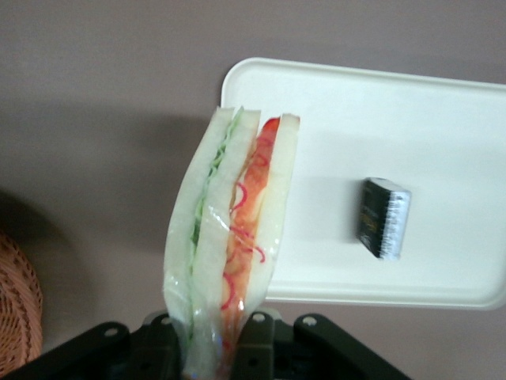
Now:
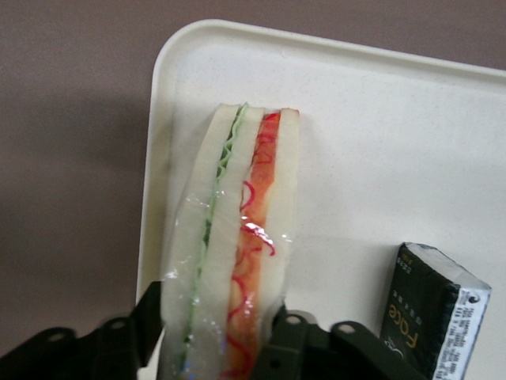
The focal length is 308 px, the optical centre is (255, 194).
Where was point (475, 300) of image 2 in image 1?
[401, 198]
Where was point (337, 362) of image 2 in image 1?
on the gripper
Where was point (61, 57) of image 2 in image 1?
[168, 83]
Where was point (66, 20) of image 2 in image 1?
[171, 62]
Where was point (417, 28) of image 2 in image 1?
[368, 54]
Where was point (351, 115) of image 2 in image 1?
[334, 105]
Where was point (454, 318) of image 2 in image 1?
[389, 208]
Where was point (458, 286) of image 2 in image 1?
[391, 191]
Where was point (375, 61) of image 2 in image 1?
[346, 74]
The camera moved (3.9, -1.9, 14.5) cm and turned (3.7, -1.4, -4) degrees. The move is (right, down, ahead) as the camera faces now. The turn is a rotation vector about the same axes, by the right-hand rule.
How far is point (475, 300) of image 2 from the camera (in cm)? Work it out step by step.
Same point in image 1: (401, 198)
Lens distortion: small
Without the rotation = (401, 198) rotated by (-3.7, 1.4, 4) degrees = (410, 229)
Disparity in y = 229 - 300 = -71 px
Pixels from centre = 229 - 194 = 35 px
Depth = (focal length × move down - pixels from centre × move ahead) / disparity = (308 × (-1.9) - 35 × 14.5) / (-71) = (-585.2 - 507.5) / (-71) = -1092.7 / (-71) = 15.4 cm
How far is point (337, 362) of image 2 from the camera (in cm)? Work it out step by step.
Same point in image 1: it moves with the camera, so can't triangulate
Estimated depth ≈ 10.2 cm
